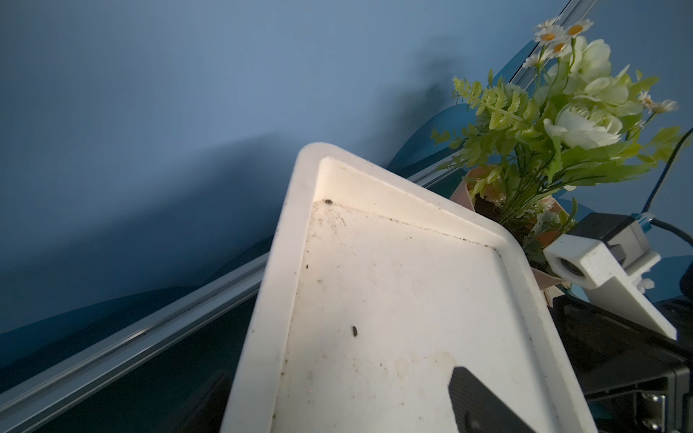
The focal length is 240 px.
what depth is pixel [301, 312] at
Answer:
12.5 cm
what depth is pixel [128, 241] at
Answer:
21.4 cm
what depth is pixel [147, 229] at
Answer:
22.0 cm
